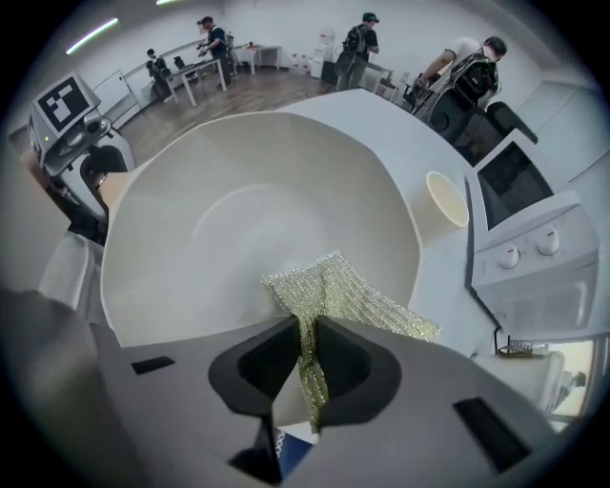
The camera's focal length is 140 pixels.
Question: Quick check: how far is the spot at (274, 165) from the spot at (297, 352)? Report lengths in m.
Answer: 0.24

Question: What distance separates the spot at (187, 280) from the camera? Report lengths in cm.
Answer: 15

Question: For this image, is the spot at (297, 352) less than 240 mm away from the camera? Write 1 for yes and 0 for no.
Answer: 1

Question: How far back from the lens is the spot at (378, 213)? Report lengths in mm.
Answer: 138

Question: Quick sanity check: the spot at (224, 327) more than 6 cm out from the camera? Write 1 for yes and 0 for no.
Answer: 1

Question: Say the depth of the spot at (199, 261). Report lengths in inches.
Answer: 6

